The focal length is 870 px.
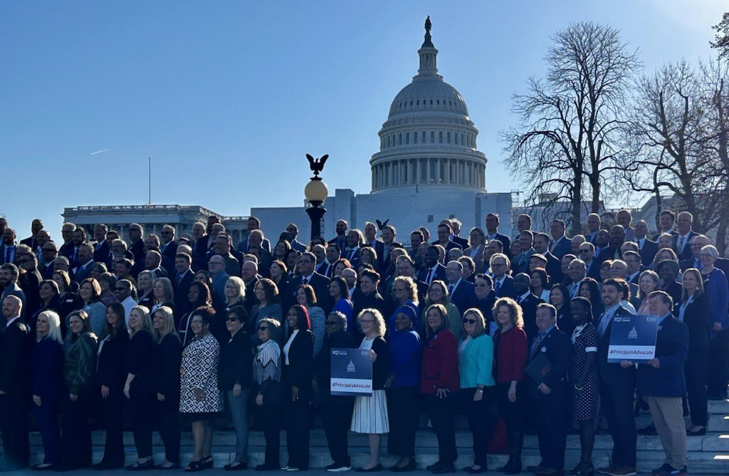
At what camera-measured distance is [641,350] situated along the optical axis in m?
9.86

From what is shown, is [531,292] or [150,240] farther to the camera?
[150,240]

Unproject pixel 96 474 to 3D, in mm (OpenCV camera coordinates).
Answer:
(-3320, 2923, 10836)

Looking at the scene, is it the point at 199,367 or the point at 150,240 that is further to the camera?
the point at 150,240

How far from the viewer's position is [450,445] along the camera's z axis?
34.8 feet

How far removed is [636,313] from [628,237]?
5306 millimetres

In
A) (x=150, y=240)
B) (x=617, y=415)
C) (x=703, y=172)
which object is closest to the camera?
(x=617, y=415)

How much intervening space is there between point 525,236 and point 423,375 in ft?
14.3

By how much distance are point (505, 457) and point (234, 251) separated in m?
7.58

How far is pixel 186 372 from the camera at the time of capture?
1077cm

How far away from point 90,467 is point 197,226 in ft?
17.8

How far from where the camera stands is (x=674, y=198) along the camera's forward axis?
1220 inches

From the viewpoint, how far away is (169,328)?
36.0 ft

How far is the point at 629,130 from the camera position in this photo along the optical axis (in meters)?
30.2

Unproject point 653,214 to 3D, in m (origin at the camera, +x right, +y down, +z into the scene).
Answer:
(23.53, -1.89, 71.31)

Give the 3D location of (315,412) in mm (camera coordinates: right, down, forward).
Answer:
(-673, 2377, 11898)

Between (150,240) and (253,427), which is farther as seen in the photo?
(150,240)

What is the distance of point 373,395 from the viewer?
1065cm

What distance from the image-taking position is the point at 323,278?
41.0ft

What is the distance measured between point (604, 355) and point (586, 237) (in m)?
6.32

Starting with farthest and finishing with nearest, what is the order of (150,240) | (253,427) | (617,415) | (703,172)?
(703,172)
(150,240)
(253,427)
(617,415)

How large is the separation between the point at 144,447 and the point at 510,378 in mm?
4691

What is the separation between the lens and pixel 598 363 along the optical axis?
10.2 meters
